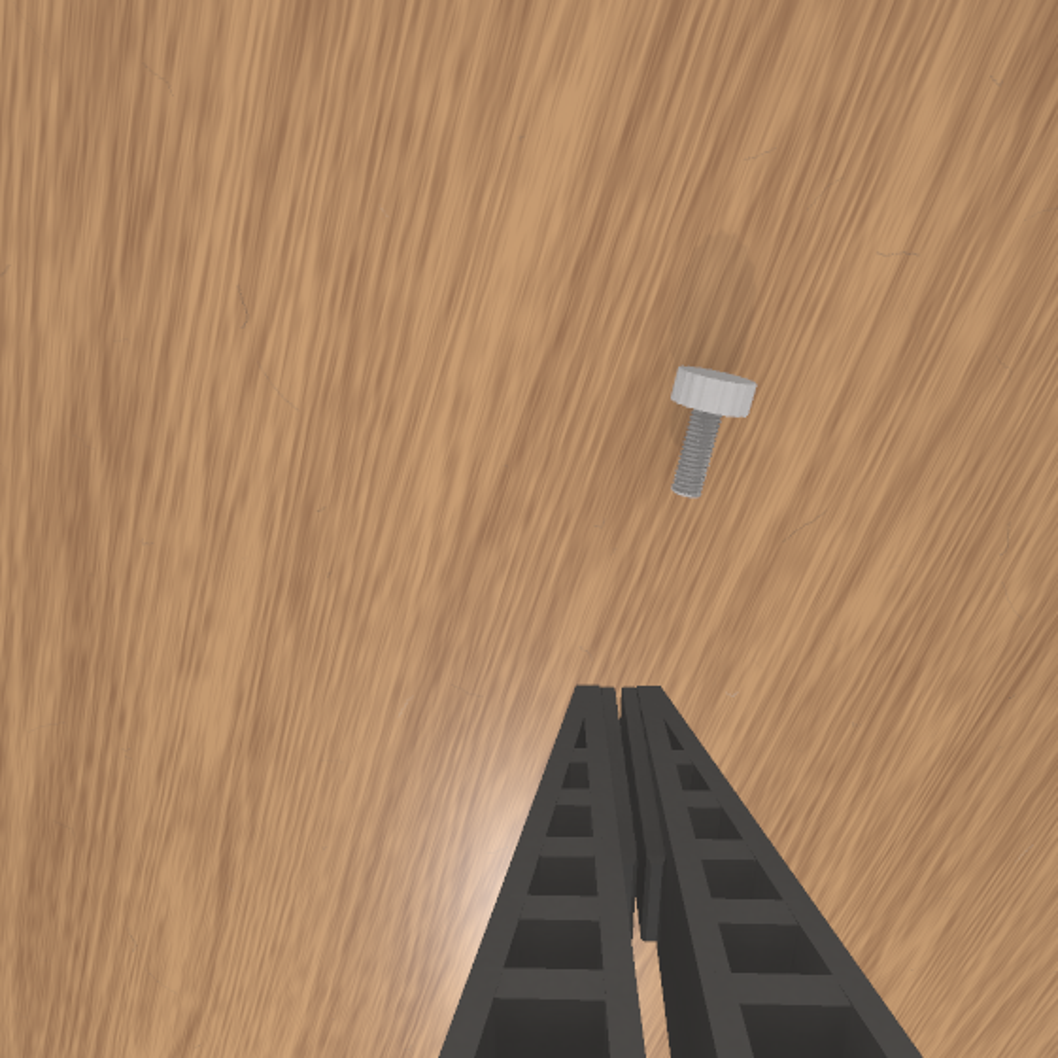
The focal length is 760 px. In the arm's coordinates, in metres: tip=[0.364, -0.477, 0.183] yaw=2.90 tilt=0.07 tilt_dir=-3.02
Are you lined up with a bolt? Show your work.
Bolt: at (705, 418)
Spot straight below the gripper: (563, 507)
Offset right in the image: about 0.034 m
Offset up in the image: about 0.027 m
Image right, in the arm's axes = (cos(yaw), sin(yaw)) = (cos(2.90), sin(2.90)) = (-0.971, 0.239)
Image up, in the arm's axes = (-sin(yaw), cos(yaw)) = (-0.239, -0.971)
Move = offset right * image right + offset up * image up = 0.034 * (-0.971, 0.239) + 0.027 * (-0.239, -0.971) = (-0.039, -0.018) m
New position = tip + move = (0.364, -0.477) + (-0.039, -0.018) = (0.325, -0.495) m
Length of the move = sqrt((-0.039)^2 + (-0.018)^2) = 0.043 m
Lined up (within 0.02 m)? 0.043 >= 0.02, so no
